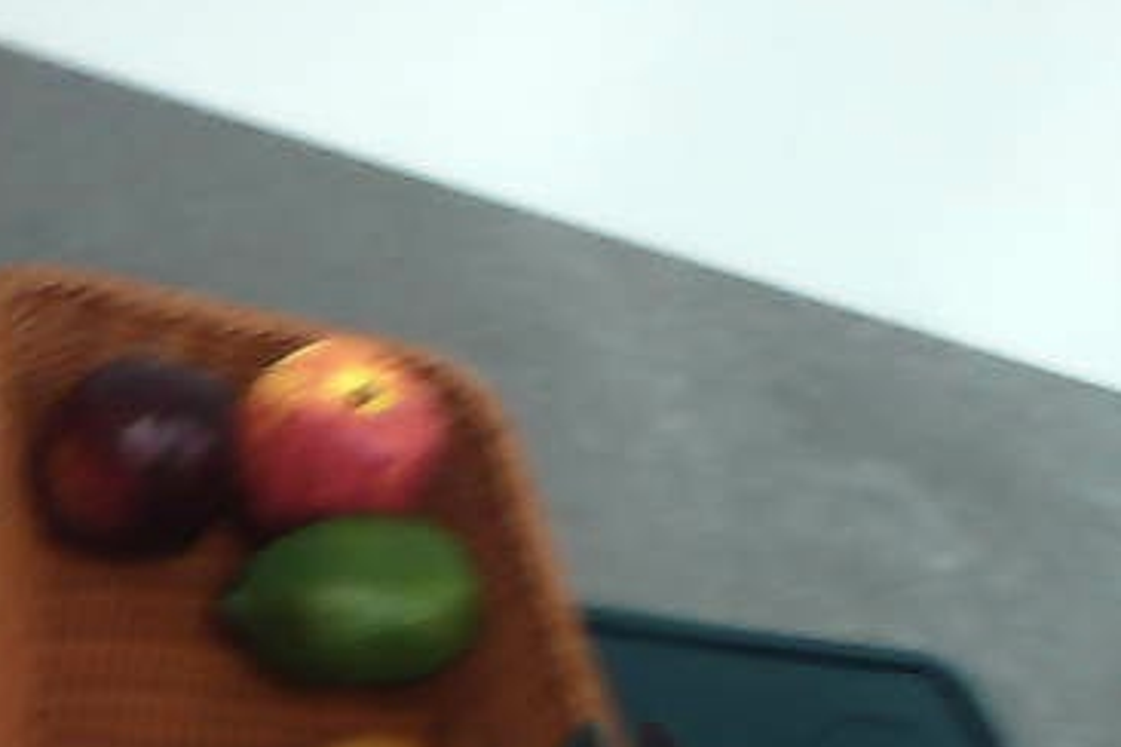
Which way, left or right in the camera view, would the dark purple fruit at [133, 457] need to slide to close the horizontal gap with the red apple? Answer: Right.
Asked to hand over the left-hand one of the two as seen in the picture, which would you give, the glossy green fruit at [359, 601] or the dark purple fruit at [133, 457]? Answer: The dark purple fruit.
